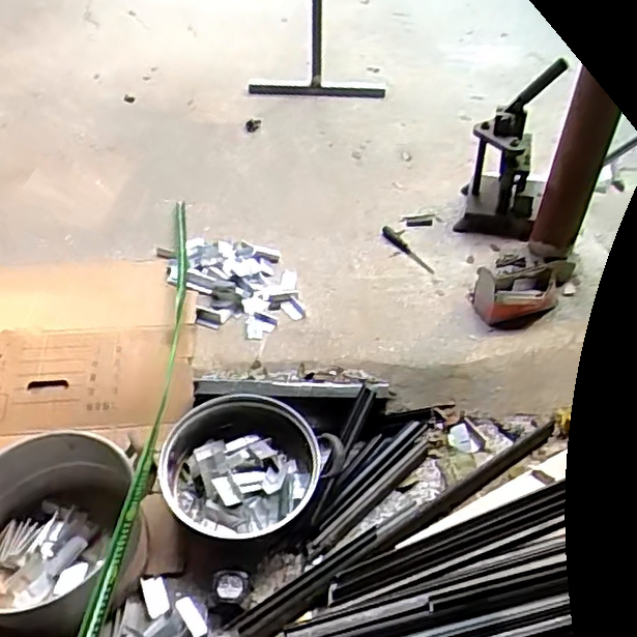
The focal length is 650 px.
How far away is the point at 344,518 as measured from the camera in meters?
1.159

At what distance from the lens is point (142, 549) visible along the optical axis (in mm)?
1080

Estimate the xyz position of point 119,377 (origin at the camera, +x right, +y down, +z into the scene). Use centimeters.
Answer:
(-40.6, 12.0, 132.4)

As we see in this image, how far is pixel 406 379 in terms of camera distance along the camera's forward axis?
134.3cm

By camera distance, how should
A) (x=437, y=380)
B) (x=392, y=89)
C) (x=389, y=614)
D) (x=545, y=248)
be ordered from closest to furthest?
1. (x=389, y=614)
2. (x=437, y=380)
3. (x=545, y=248)
4. (x=392, y=89)

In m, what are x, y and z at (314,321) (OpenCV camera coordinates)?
(-0.009, 0.007, 1.456)

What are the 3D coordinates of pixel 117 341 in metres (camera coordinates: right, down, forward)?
(-0.425, 0.048, 1.371)

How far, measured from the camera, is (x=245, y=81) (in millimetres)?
2480

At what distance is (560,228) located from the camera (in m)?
1.592

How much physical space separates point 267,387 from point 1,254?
3.105 feet

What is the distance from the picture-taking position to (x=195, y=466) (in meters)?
1.169

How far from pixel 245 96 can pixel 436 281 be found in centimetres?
131.4

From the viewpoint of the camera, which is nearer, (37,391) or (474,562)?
(474,562)

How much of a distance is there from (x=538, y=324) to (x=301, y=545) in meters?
0.728

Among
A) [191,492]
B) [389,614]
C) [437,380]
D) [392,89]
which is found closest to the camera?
[389,614]

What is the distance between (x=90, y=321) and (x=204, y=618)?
0.707m

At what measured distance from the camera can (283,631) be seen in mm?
1009

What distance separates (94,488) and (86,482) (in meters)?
0.018

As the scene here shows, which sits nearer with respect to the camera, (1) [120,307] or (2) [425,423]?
(2) [425,423]

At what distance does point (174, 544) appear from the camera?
1132 millimetres

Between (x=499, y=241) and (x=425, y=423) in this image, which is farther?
(x=499, y=241)

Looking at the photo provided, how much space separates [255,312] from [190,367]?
21.7 cm

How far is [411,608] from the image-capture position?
1.013 metres
